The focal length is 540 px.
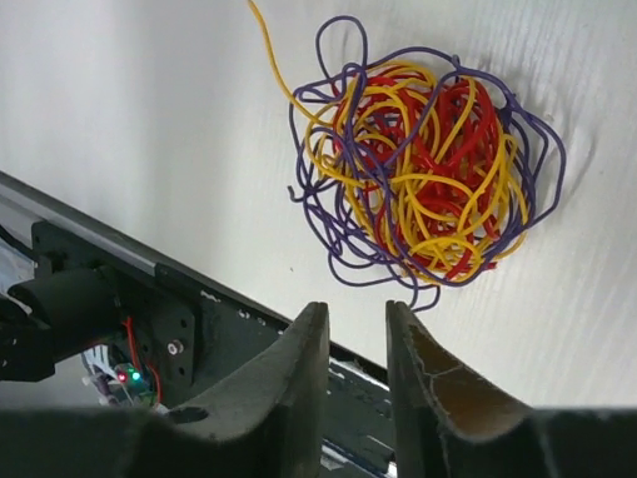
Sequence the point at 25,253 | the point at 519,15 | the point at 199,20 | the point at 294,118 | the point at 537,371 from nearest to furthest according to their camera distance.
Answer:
1. the point at 519,15
2. the point at 537,371
3. the point at 294,118
4. the point at 199,20
5. the point at 25,253

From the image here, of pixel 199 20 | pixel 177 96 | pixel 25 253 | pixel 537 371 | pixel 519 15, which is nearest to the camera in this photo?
pixel 519 15

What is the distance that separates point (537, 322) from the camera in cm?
24.1

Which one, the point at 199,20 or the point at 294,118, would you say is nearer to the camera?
the point at 294,118

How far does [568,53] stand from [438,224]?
8.5 cm

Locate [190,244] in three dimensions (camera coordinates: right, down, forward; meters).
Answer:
(-0.085, 0.004, 0.373)

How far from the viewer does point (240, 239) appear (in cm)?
34.3

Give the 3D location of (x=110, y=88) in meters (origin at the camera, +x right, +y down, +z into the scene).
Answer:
(-0.141, -0.103, 0.382)

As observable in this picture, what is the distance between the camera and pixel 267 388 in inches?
3.45

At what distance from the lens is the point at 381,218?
0.224 metres

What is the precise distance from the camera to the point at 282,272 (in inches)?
12.93

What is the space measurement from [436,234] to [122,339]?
0.984 ft

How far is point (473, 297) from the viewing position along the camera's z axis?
0.256 m

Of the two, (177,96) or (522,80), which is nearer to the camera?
(522,80)

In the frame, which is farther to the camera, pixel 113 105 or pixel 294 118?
pixel 113 105

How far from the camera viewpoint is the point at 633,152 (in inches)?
7.94

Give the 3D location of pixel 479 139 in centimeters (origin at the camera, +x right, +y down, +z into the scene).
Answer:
(6.3, -3.9, 20.8)

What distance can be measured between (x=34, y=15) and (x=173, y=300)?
23.5cm

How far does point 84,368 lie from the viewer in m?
0.501

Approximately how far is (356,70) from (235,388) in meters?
0.199

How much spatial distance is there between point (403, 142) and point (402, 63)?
0.168 ft

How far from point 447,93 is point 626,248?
9.7cm

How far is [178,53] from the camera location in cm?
33.6
